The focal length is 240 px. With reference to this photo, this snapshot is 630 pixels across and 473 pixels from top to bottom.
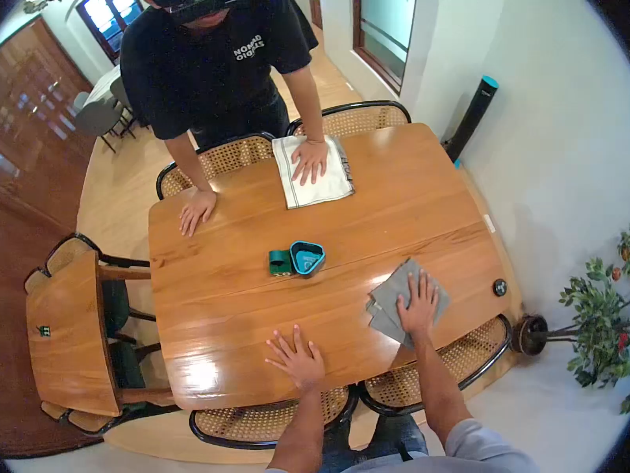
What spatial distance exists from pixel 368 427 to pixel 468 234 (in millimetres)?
1259

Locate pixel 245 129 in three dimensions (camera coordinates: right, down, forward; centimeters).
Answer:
(-25.7, -40.5, 83.0)

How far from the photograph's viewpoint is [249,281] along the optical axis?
0.684m

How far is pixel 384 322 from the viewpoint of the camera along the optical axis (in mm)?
619

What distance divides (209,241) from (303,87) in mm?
556

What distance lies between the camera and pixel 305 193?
0.758 m

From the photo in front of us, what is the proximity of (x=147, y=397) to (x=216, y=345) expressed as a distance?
0.807 metres

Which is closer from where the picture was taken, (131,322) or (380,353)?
(380,353)

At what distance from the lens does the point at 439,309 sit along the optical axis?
61.5 centimetres

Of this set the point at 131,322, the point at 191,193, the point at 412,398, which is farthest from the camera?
the point at 131,322

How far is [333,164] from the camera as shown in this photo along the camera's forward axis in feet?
2.606

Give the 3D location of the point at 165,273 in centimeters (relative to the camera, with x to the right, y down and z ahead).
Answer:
(-51.0, 12.6, 70.8)

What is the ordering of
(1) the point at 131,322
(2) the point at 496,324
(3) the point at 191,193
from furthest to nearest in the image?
(1) the point at 131,322
(3) the point at 191,193
(2) the point at 496,324

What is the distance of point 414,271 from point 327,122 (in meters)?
0.622

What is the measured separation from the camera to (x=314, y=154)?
79.2 centimetres

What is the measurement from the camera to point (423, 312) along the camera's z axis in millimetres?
599

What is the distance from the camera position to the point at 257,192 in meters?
0.785

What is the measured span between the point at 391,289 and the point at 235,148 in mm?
737

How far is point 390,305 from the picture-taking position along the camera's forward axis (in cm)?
63.1

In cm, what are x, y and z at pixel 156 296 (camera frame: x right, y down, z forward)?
(-54.1, 20.4, 68.8)

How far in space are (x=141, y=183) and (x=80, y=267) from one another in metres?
1.376
